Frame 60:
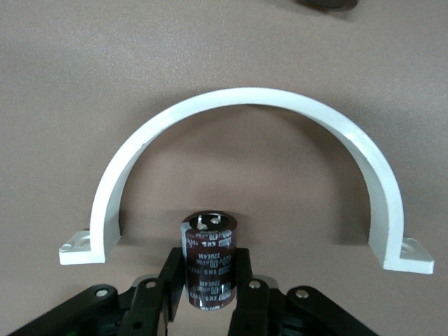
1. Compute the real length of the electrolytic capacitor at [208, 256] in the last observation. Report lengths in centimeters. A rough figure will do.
5 centimeters
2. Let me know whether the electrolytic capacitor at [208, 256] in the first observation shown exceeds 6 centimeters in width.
no
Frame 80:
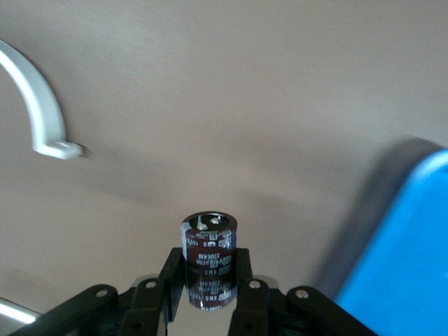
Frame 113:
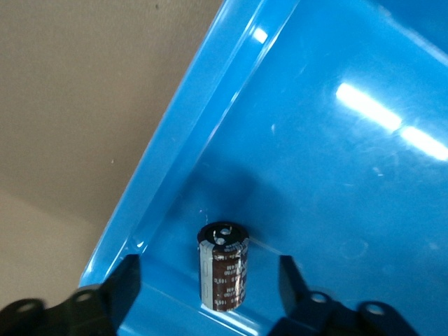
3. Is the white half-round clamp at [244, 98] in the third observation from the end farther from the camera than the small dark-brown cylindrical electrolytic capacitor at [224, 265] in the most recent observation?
no
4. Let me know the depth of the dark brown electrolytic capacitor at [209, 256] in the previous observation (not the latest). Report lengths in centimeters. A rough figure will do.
14 centimeters
